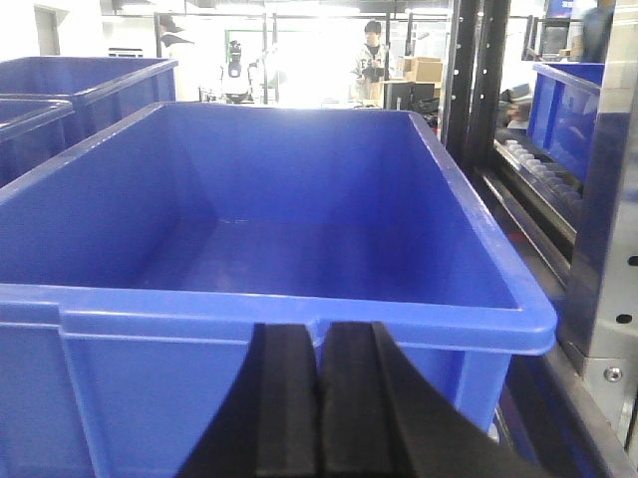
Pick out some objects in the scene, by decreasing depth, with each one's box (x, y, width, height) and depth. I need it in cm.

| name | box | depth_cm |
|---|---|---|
| blue plastic bin | [527, 63, 77, 118] | 93.1 |
| blue plastic bin | [0, 57, 176, 88] | 75.3 |
| blue plastic bin | [0, 100, 73, 87] | 58.3 |
| blue plastic bin | [0, 103, 555, 375] | 57.3 |

